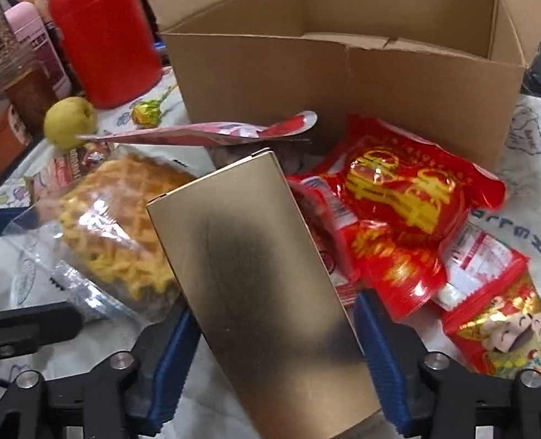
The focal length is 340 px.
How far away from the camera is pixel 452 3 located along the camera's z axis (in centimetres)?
26.5

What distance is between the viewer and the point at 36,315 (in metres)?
0.107

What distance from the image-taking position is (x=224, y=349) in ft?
0.330

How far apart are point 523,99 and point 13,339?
1.273ft

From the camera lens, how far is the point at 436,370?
0.069 metres

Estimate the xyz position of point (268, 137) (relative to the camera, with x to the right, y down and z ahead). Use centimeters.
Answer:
(-0.1, -3.8, 15.6)

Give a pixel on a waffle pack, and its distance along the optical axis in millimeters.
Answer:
[121, 229], 145 millimeters

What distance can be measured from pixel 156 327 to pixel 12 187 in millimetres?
307

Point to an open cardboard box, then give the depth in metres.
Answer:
(341,48), 0.148 metres

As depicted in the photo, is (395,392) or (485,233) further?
(485,233)

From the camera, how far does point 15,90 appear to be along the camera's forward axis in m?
0.272

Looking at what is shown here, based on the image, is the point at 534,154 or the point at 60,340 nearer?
the point at 60,340

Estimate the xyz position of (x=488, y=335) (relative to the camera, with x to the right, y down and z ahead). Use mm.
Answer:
(83, 46, 105)

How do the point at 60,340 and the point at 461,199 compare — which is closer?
the point at 60,340

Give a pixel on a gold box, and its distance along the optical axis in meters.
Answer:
(270, 301), 0.104 meters

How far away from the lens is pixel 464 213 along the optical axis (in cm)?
14.5

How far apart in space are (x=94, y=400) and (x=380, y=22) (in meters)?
0.411

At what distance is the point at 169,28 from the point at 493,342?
0.273 meters

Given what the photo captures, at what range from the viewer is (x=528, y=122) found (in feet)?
0.692

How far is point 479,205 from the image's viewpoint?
0.463 feet
